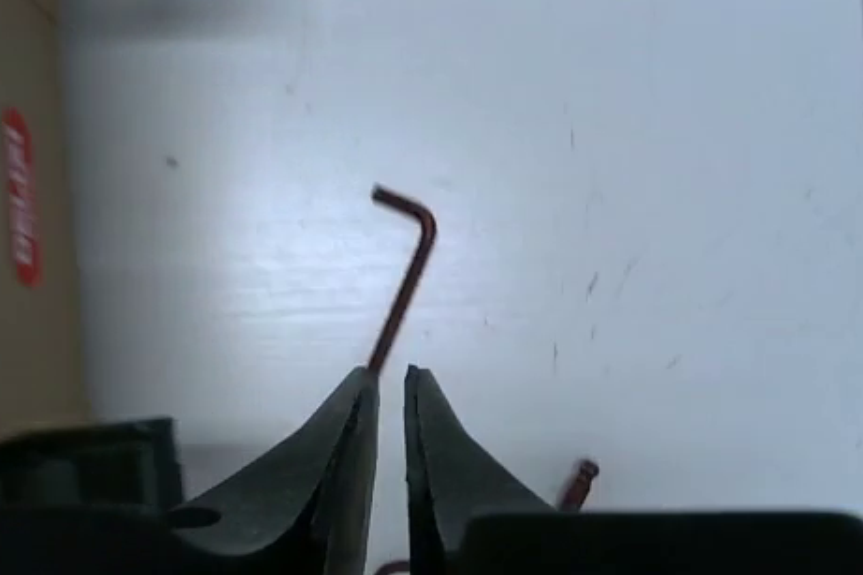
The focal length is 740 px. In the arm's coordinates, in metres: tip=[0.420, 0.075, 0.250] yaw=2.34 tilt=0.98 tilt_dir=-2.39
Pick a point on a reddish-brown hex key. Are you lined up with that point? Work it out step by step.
Reddish-brown hex key: pixel (410, 274)
Spot straight below the gripper: (396, 377)
Error right in the image ≈ 0.006 m
Error up in the image ≈ 0.054 m
Image right, in the arm's axes = (cos(yaw), sin(yaw)) = (cos(2.34), sin(2.34)) = (-0.696, 0.718)
Image up, in the arm's axes = (-sin(yaw), cos(yaw)) = (-0.718, -0.696)
Move = error right × image right + error up × image up = 0.006 × (-0.696, 0.718) + 0.054 × (-0.718, -0.696) = (-0.043, -0.033) m
Goal = tip + move = (0.420, 0.075) + (-0.043, -0.033) = (0.377, 0.042) m
Distance to move = √((-0.043)² + (-0.033)²) = 0.054 m
Lined up (within 0.02 m)? 0.054 ≥ 0.02, so no
